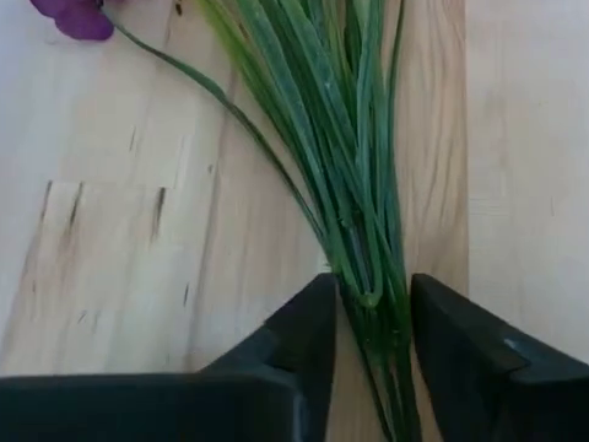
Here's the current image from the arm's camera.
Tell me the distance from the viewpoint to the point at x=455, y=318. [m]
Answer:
The depth is 0.074 metres.
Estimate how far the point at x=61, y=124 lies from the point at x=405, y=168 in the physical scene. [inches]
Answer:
~4.4 inches
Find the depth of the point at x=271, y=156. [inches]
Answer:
Close to 4.8 inches.
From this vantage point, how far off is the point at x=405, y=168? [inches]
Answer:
Around 4.6 inches.
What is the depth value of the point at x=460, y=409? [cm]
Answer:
6.8 centimetres.
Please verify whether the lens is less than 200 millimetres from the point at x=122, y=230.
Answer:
yes
